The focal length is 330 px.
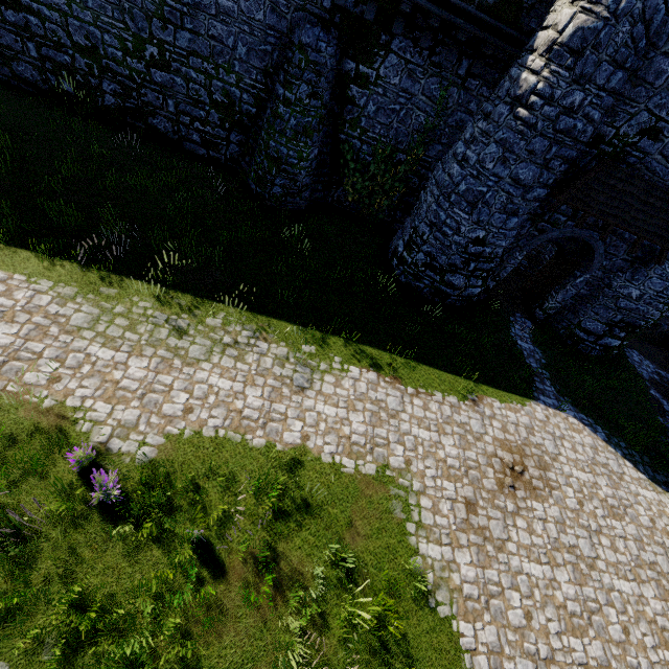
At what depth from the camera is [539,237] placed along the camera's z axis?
12703 mm

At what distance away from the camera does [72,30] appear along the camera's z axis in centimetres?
1192

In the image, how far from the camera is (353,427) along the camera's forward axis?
8727mm

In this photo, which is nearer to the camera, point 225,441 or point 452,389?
point 225,441

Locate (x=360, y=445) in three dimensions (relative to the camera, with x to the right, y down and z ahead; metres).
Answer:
(0.65, 2.82, 8.46)

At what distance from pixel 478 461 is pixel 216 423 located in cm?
709

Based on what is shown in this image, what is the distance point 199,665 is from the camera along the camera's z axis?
5.25 m

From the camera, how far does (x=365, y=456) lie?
834cm

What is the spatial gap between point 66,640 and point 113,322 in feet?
20.0

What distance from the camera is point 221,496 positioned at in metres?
6.67

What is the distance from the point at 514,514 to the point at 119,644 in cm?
875

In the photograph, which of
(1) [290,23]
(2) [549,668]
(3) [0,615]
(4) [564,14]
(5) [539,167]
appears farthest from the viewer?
(1) [290,23]

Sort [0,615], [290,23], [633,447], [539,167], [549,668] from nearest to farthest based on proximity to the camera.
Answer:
1. [0,615]
2. [549,668]
3. [539,167]
4. [290,23]
5. [633,447]

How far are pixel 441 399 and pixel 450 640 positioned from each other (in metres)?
5.58

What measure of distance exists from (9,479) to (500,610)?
9.95 meters

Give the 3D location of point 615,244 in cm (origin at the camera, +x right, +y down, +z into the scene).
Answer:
(1065, -343, 1269)

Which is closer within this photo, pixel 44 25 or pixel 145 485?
pixel 145 485

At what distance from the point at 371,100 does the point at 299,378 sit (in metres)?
10.9

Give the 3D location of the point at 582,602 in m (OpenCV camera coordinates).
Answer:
(5.88, 6.35, 7.92)

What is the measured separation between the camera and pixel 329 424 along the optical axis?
8.55 metres

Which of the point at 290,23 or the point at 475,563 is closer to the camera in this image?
the point at 475,563

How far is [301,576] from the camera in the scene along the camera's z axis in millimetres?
6395

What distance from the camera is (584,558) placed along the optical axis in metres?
8.64
